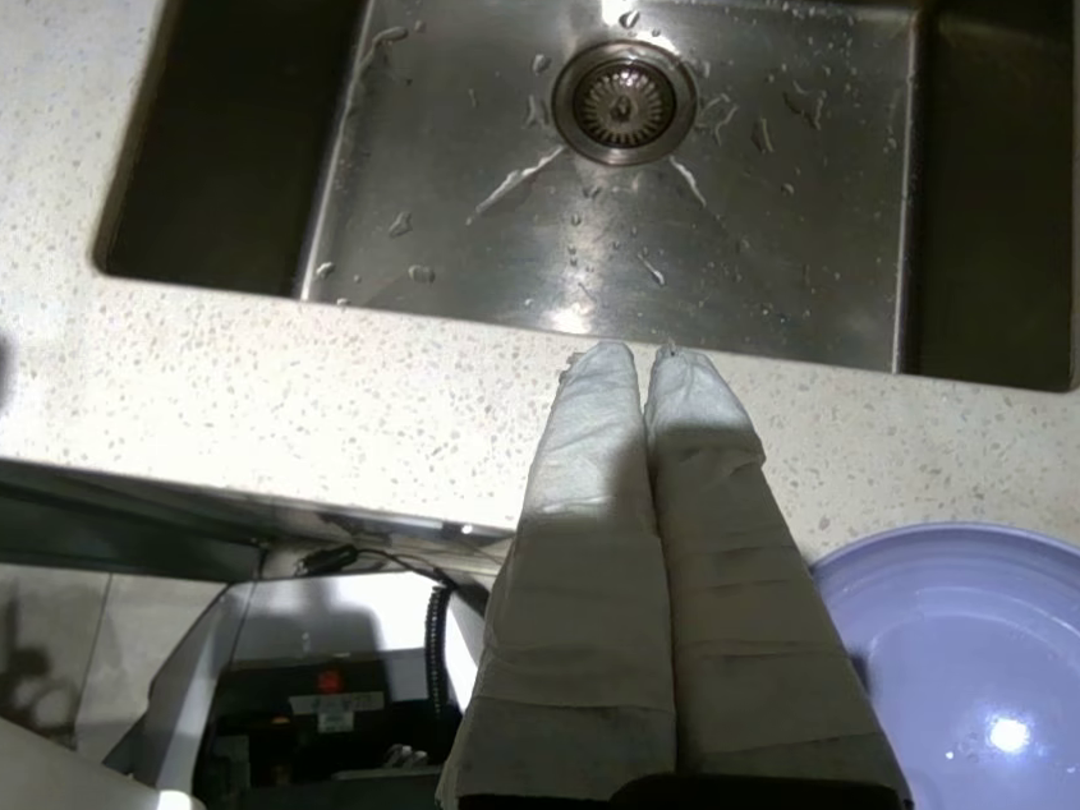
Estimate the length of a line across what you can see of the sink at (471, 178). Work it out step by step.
True size ≈ 52.0 cm
Edges: (118, 178), (1072, 178)
Apparent size = 1072 − 118 = 954 px
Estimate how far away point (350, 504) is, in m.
0.394
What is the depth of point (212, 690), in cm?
96.1
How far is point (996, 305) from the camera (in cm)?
49.4
